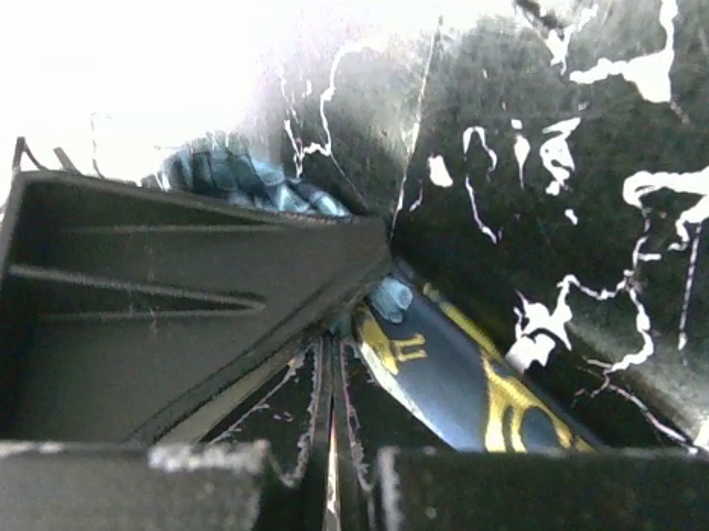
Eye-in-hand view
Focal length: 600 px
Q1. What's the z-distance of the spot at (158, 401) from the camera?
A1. 11.1 cm

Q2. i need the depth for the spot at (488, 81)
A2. 10.1 cm

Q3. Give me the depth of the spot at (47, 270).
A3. 11.1 cm

